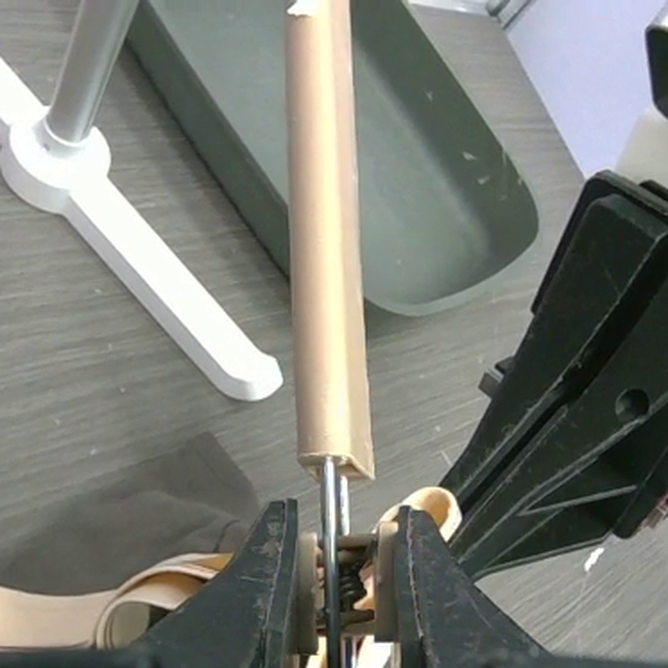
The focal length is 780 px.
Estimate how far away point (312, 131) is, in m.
0.145
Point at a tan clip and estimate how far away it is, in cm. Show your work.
Position in the image: (317, 43)
Edge pixels: (290, 242), (358, 238)
Apparent size = √((358 - 290)² + (242 - 238)²) = 68 px
Physical size ≈ 1.3 cm
Distance from the camera = focal length · physical size / apparent size = 780 · 1.3 / 68 = 14.9 cm
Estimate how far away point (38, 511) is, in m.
0.389
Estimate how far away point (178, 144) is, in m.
0.533
